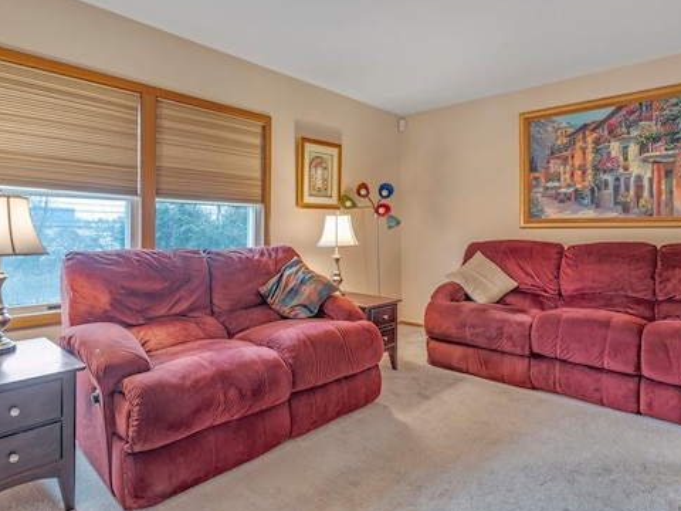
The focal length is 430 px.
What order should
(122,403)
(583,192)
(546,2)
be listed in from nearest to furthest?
(122,403) → (546,2) → (583,192)

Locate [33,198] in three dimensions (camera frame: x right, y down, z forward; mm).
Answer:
(-1780, -333, 2350)

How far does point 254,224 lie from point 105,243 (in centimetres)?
120

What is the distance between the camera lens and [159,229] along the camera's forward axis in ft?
9.56

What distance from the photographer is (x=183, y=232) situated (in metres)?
3.07

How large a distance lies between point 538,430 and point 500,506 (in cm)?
83

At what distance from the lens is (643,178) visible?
3541 millimetres

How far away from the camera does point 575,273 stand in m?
3.49

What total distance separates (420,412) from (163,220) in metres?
2.13

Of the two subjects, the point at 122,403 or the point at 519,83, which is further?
the point at 519,83

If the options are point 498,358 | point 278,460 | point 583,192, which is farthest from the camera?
point 583,192

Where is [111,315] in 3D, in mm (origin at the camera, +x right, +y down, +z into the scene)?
(-1224, 320, 2209)

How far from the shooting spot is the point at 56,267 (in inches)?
97.0

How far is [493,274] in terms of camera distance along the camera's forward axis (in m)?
3.75

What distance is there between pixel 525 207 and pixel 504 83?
1.16 metres

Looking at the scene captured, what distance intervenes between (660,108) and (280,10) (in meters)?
3.01

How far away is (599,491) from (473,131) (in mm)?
3401

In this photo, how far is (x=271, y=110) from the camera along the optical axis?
3530 millimetres

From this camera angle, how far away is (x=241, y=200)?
11.1ft

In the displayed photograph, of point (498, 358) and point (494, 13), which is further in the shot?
point (498, 358)

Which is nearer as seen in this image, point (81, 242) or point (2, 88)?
point (2, 88)

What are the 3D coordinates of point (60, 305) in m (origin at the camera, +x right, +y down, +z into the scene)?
(-1.67, 0.30, 2.44)

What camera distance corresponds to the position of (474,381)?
326 cm
